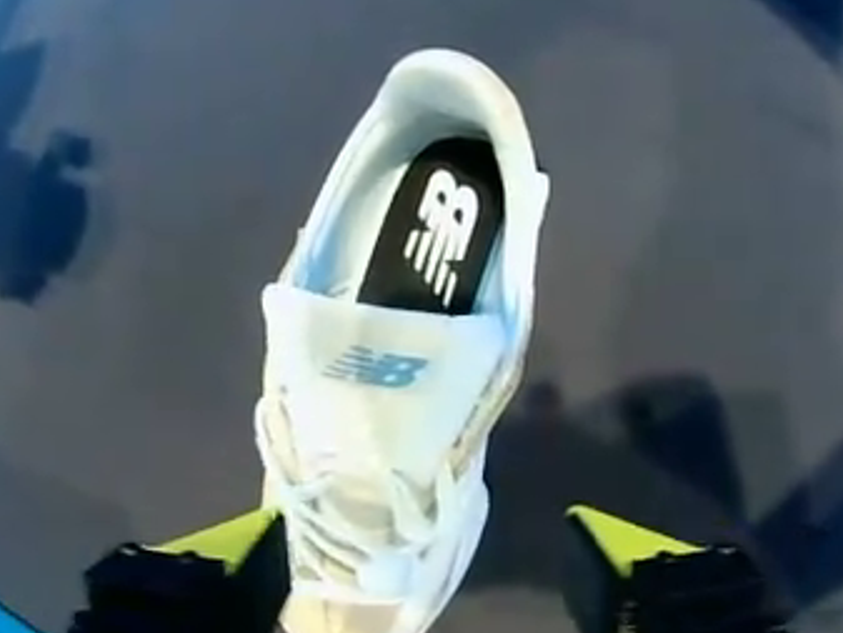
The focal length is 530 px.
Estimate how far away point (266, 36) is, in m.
0.32
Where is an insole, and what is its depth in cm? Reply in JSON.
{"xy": [444, 218], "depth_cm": 23.3}
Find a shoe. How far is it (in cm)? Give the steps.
Location: (403, 499)
Edge pixels: (270, 339), (512, 388)
Size in pixels = √((512 − 270)² + (388 − 339)²) = 247 px
Real size ≈ 8.8 cm
Depth = focal length × real size ÷ size in pixels = 530 × 8.8 ÷ 247 = 18.9 cm
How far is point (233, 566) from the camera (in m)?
0.08
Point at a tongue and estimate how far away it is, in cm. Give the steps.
Location: (388, 381)
Edge pixels: (280, 373), (473, 401)
Size in pixels = √((473 − 280)² + (401 − 373)²) = 195 px
Real size ≈ 7.0 cm
Depth = focal length × real size ÷ size in pixels = 530 × 7.0 ÷ 195 = 19.0 cm
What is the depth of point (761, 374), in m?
0.26
